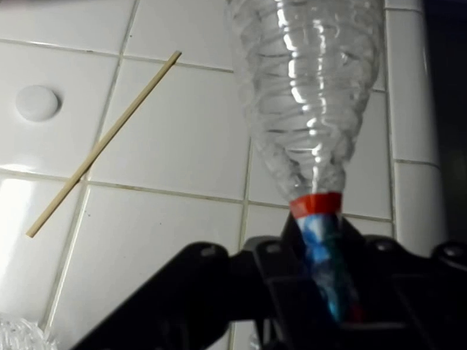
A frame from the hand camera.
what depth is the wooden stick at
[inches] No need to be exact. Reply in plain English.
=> The camera depth at the wooden stick is 13 in.
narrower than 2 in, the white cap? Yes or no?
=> Yes
